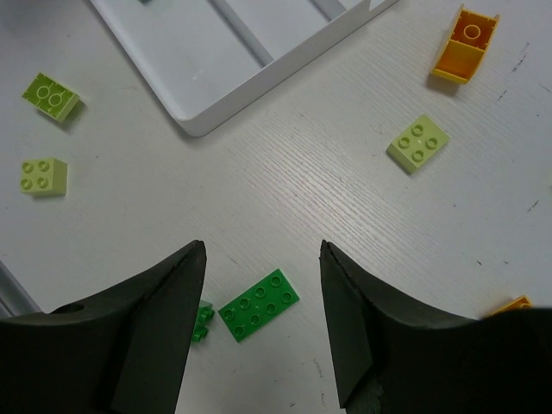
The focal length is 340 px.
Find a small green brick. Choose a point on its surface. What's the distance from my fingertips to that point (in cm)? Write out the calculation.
Where the fingertips would meet: pixel (261, 249), depth ≈ 14.9 cm
Small green brick: pixel (423, 138), depth ≈ 28.6 cm
Forward = object depth - fingertip depth = 28.6 - 14.9 = 13.7 cm
Right of the fingertips ≈ 13.1 cm
Down from the fingertips ≈ -7.9 cm
Straight-line distance = sqrt(forward^2 + right^2 + down^2) = sqrt(13.7^2 + 13.1^2 + (-7.9)^2) = 20.5 cm
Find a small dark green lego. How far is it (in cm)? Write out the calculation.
Position in the image: (272, 295)
Edge pixels: (228, 327), (289, 284)
Size in the image = sqrt((289 - 228)^2 + (327 - 284)^2) = 75 px
Physical size ≈ 6.3 cm
Distance = focal length * physical size / size in the image = 340 * 6.3 / 75 = 28.6 cm
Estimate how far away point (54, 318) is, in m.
0.064
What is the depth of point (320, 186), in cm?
30.5
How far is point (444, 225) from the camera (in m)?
0.290
